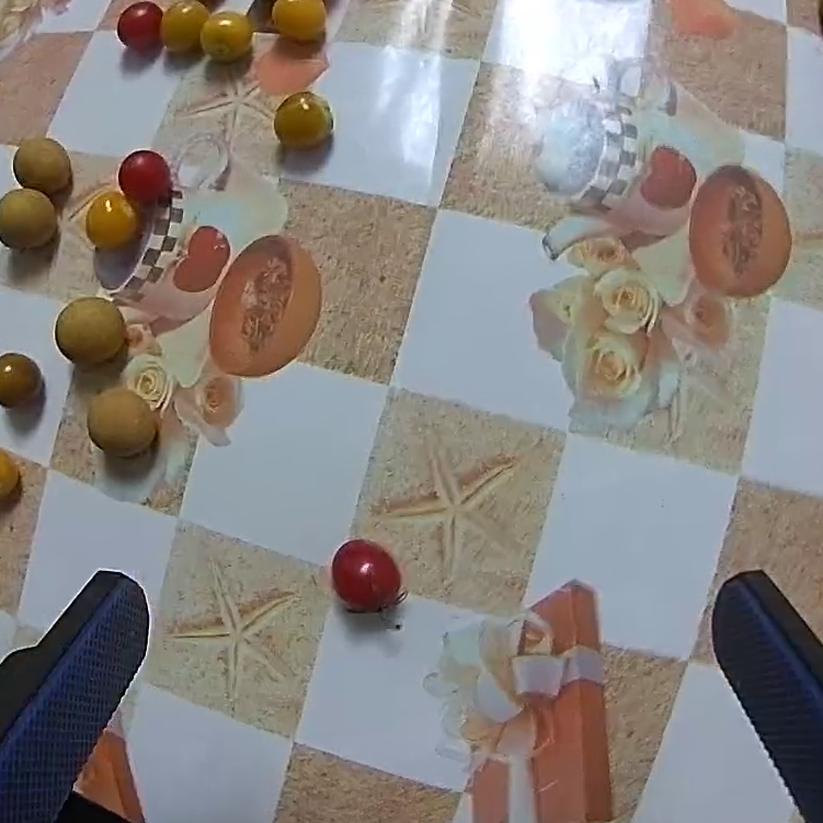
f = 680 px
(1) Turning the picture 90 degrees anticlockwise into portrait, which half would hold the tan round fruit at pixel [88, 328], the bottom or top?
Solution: bottom
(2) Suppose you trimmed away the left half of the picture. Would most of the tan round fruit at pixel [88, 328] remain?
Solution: no
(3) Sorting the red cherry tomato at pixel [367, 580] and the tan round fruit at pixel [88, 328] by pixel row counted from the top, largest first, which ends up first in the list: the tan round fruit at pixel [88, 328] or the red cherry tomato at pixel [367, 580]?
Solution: the red cherry tomato
